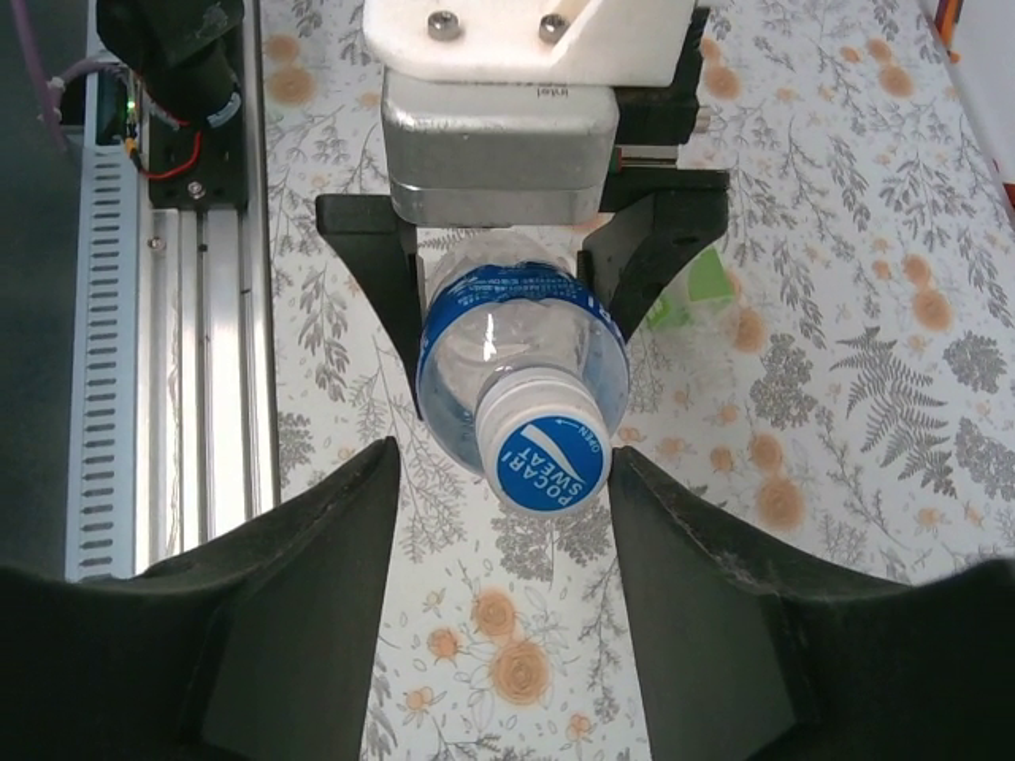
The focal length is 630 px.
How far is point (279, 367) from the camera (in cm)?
45.6
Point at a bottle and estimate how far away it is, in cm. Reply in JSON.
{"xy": [524, 373], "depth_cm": 14.9}
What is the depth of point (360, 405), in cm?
45.7
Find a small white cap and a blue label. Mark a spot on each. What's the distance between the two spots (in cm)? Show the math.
Small white cap: at (541, 428), depth ≈ 13.6 cm
Blue label: at (551, 463), depth ≈ 13.8 cm
Difference across the image ≈ 0.8 cm
Depth difference = 13.8 - 13.6 = 0.2 cm
Distance = √(difference across the image² + depth difference²) = √(0.8² + 0.2²) = 0.8 cm
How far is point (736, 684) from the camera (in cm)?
6.7
